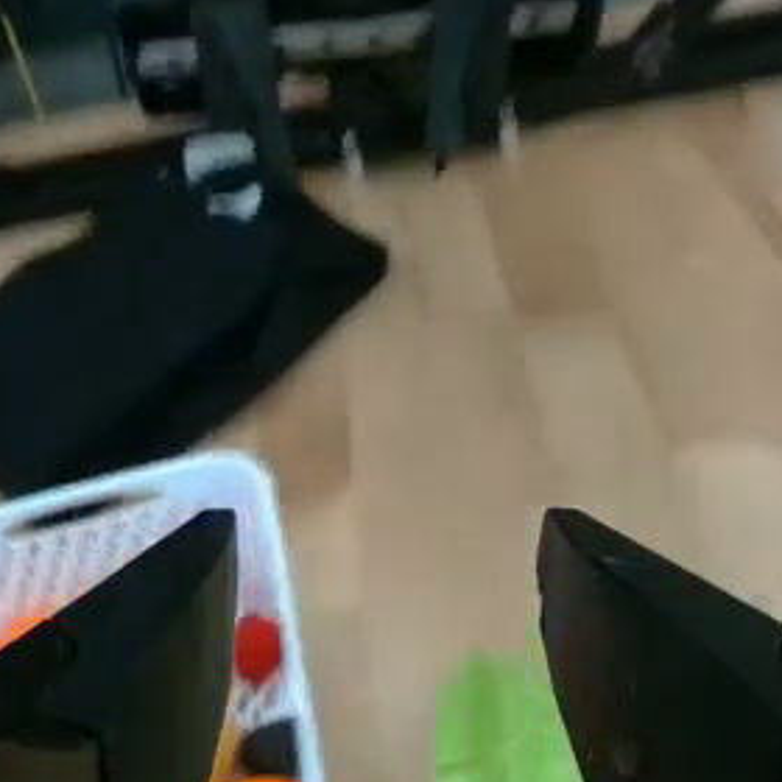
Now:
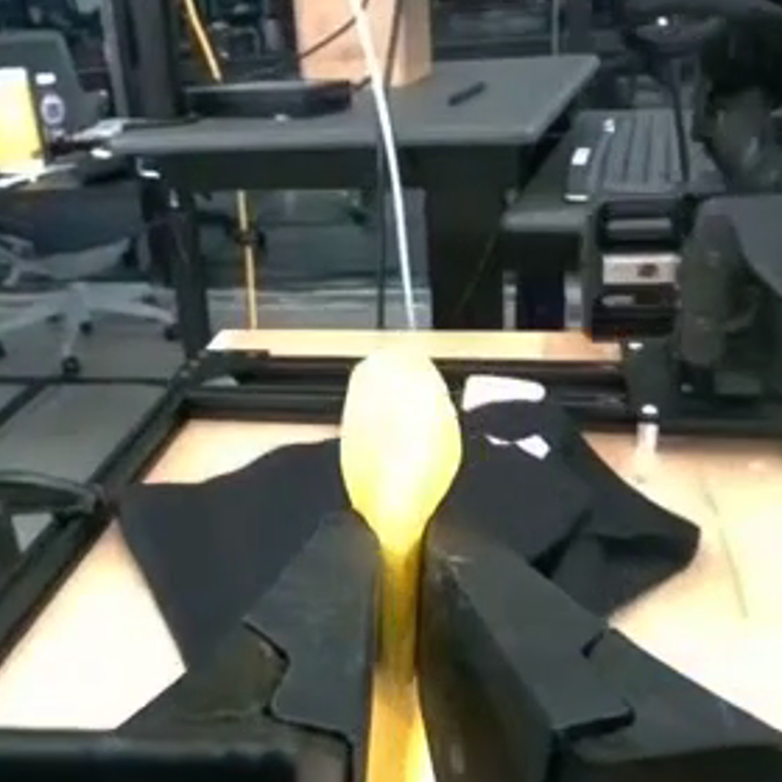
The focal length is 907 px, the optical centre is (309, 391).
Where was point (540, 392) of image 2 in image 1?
[250, 142]
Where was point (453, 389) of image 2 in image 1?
[174, 157]
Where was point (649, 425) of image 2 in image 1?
[353, 155]
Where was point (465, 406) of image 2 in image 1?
[187, 171]
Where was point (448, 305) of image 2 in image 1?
hidden
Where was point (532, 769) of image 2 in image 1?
on the gripper
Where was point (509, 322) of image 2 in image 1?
hidden
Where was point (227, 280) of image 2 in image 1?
out of view
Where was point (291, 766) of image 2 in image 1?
on the gripper
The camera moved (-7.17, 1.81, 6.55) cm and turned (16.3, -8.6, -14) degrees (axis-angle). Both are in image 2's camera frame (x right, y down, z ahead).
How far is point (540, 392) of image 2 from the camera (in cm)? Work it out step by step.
Same point in image 1: (250, 142)
Lens distortion: small
Corrected for the turn = (250, 142) rotated by (-16.3, 8.6, 14) degrees = (415, 413)
Shift in x = 415 - 540 = -125 px
Pixels from centre = 415 - 309 = 106 px
Depth = (focal length * move right - pixels from centre * move ahead) / shift = (907 * (-7.17) - 106 * 6.55) / (-125) = (-6503.19 - 694.3) / (-125) = -7197.49 / (-125) = 57.6 cm
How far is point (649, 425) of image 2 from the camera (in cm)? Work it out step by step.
Same point in image 1: (353, 155)
Lens distortion: small
Corrected for the turn = (353, 155) rotated by (-16.3, 8.6, 14) degrees = (512, 448)
Shift in x = 512 - 649 = -137 px
Pixels from centre = 512 - 309 = 203 px
Depth = (focal length * move right - pixels from centre * move ahead) / shift = (907 * (-7.17) - 203 * 6.55) / (-137) = (-6503.19 - 1329.65) / (-137) = -7832.84 / (-137) = 57.2 cm
